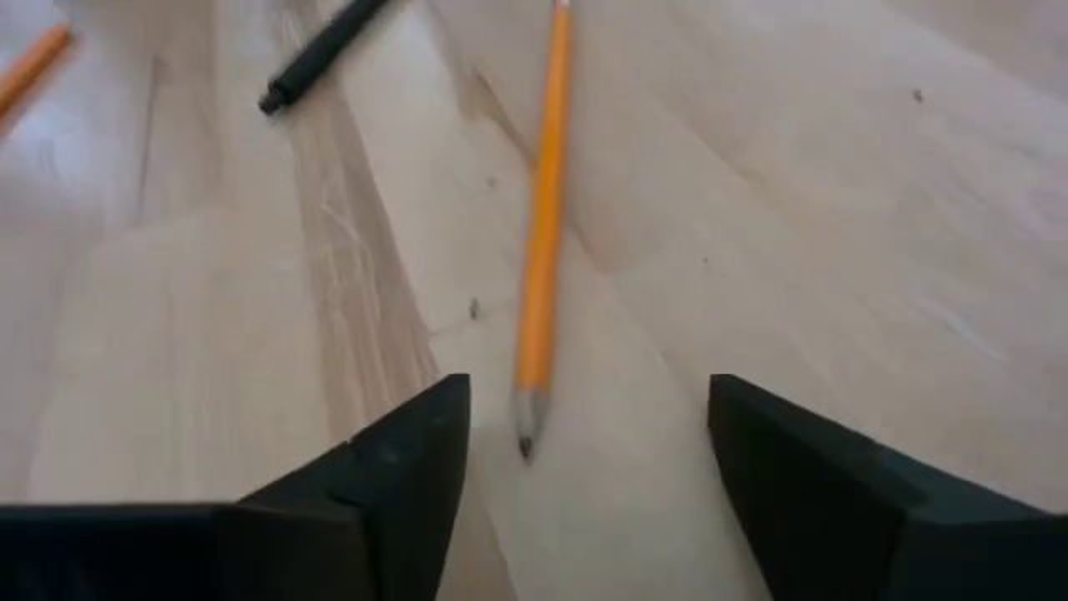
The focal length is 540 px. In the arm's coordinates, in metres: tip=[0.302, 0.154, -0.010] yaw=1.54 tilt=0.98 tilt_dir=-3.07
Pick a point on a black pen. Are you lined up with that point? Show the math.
Black pen: pixel (321, 54)
Where the gripper would land if it went straight down: (591, 411)
Offset right in the image ≈ -0.095 m
Offset up in the image ≈ 0.147 m
Image right, in the arm's axes = (cos(yaw), sin(yaw)) = (cos(1.54), sin(1.54)) = (0.031, 1.000)
Image up, in the arm's axes = (-sin(yaw), cos(yaw)) = (-1.000, 0.031)
Move = offset right × image right + offset up × image up = -0.095 × (0.031, 1.000) + 0.147 × (-1.000, 0.031) = (-0.150, -0.090) m
Target = tip + move = (0.302, 0.154) + (-0.150, -0.090) = (0.152, 0.064) m
Distance to move = √((-0.150)² + (-0.090)²) = 0.175 m
Lined up (within 0.02 m)? 0.175 ≥ 0.02, so no
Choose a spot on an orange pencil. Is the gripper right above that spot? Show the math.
Orange pencil: pixel (538, 217)
Where the gripper would land if it went straight down: (591, 411)
Offset right in the image ≈ -0.012 m
Offset up in the image ≈ 0.056 m
Image right, in the arm's axes = (cos(yaw), sin(yaw)) = (cos(1.54), sin(1.54)) = (0.031, 1.000)
Image up, in the arm's axes = (-sin(yaw), cos(yaw)) = (-1.000, 0.031)
Move = offset right × image right + offset up × image up = -0.012 × (0.031, 1.000) + 0.056 × (-1.000, 0.031) = (-0.056, -0.010) m
Target = tip + move = (0.302, 0.154) + (-0.056, -0.010) = (0.246, 0.144) m
Distance to move = √((-0.056)² + (-0.010)²) = 0.057 m
Lined up (within 0.02 m)? 0.057 ≥ 0.02, so no
